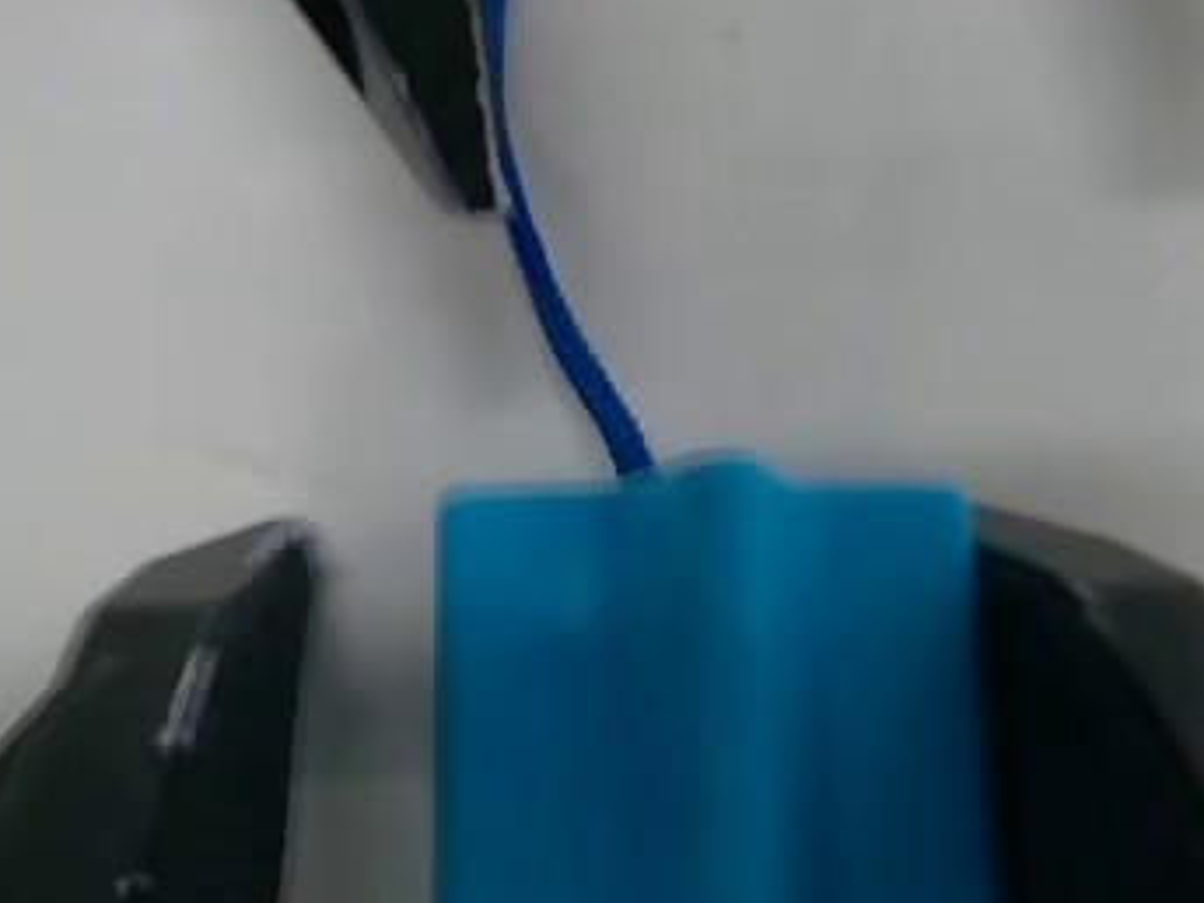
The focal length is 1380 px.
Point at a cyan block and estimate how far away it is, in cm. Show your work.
Location: (712, 778)
Edge pixels: (439, 740), (981, 740)
Span in the image = 981 - 439 = 542 px
Actual span ≈ 3.3 cm
Distance = focal length * actual span / span in the image = 1380 * 3.3 / 542 = 8.4 cm
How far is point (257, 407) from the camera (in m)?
0.105
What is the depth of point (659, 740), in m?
0.082
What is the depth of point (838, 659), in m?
0.085
